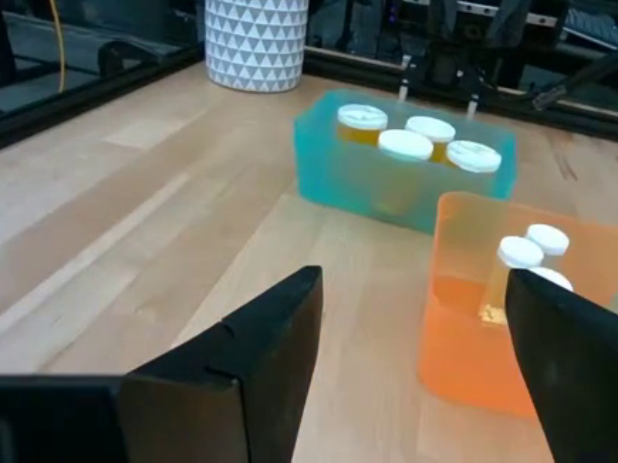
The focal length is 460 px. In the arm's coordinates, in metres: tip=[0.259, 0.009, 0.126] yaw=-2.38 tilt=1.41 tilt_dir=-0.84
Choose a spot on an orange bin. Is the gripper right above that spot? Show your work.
Orange bin: at (466, 361)
Going straight down, the gripper lands: below the image
Offset right in the image ≈ 0.056 m
Offset up in the image ≈ 0.079 m
Image right, in the arm's axes = (cos(yaw), sin(yaw)) = (cos(-2.38), sin(-2.38)) = (-0.724, -0.690)
Image up, in the arm's axes = (-sin(yaw), cos(yaw)) = (0.690, -0.724)
Move = offset right × image right + offset up × image up = 0.056 × (-0.724, -0.690) + 0.079 × (0.690, -0.724) = (0.014, -0.096) m
New position = tip + move = (0.259, 0.009) + (0.014, -0.096) = (0.273, -0.087) m
Length of the move = √(0.014² + (-0.096)²) = 0.097 m
Lined up (within 0.02 m)? 0.097 ≥ 0.02, so no
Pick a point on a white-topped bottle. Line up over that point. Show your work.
White-topped bottle: at (546, 235)
Going straight down, the gripper lands: below the image
Offset right in the image ≈ 0.113 m
Offset up in the image ≈ 0.162 m
Image right, in the arm's axes = (cos(yaw), sin(yaw)) = (cos(-2.38), sin(-2.38)) = (-0.724, -0.690)
Image up, in the arm's axes = (-sin(yaw), cos(yaw)) = (0.690, -0.724)
Move = offset right × image right + offset up × image up = 0.113 × (-0.724, -0.690) + 0.162 × (0.690, -0.724) = (0.030, -0.195) m
New position = tip + move = (0.259, 0.009) + (0.030, -0.195) = (0.289, -0.186) m
Length of the move = √(0.030² + (-0.195)²) = 0.197 m
Already lined up (within 0.02 m)? 0.197 ≥ 0.02, so no
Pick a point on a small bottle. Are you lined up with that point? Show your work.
Small bottle: at (360, 117)
Going straight down, the gripper lands: below the image
Offset right in the image ≈ -0.014 m
Offset up in the image ≈ 0.307 m
Image right, in the arm's axes = (cos(yaw), sin(yaw)) = (cos(-2.38), sin(-2.38)) = (-0.724, -0.690)
Image up, in the arm's axes = (-sin(yaw), cos(yaw)) = (0.690, -0.724)
Move = offset right × image right + offset up × image up = -0.014 × (-0.724, -0.690) + 0.307 × (0.690, -0.724) = (0.222, -0.213) m
New position = tip + move = (0.259, 0.009) + (0.222, -0.213) = (0.481, -0.204) m
Length of the move = √(0.222² + (-0.213)²) = 0.308 m
Lined up (within 0.02 m)? 0.308 ≥ 0.02, so no
